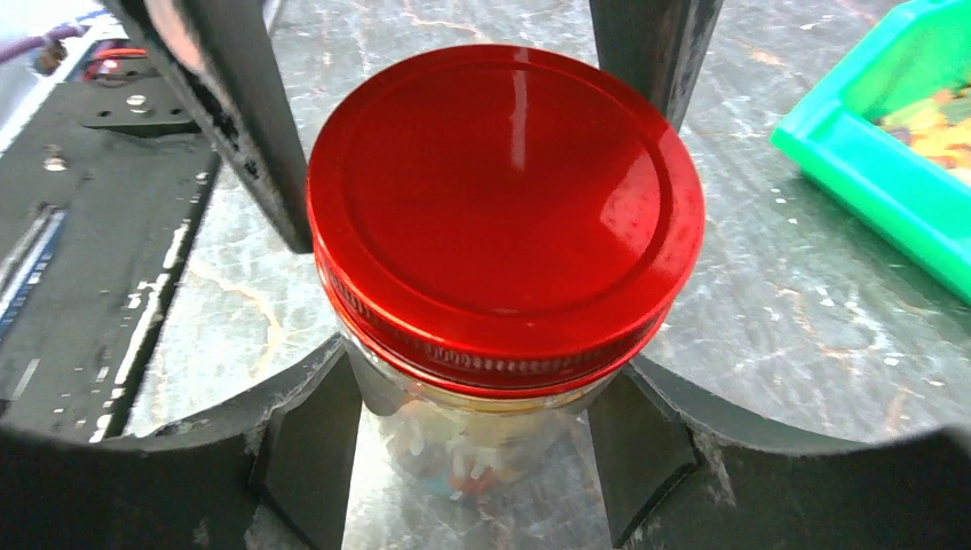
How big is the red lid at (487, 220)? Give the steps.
Real size ≈ 5.8 cm
Edges: (312, 229), (702, 211)
Apparent size = √((702 − 312)² + (229 − 211)²) = 390 px
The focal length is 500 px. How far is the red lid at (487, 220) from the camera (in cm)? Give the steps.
Distance from the camera = focal length × real size ÷ apparent size = 500 × 5.8 ÷ 390 = 7.4 cm
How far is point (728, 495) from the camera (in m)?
0.06
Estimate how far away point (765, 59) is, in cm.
32.2
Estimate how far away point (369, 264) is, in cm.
6.7
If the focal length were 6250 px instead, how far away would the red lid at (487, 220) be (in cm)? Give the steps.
Distance from the camera = focal length × real size ÷ apparent size = 6250 × 5.8 ÷ 390 = 92.9 cm
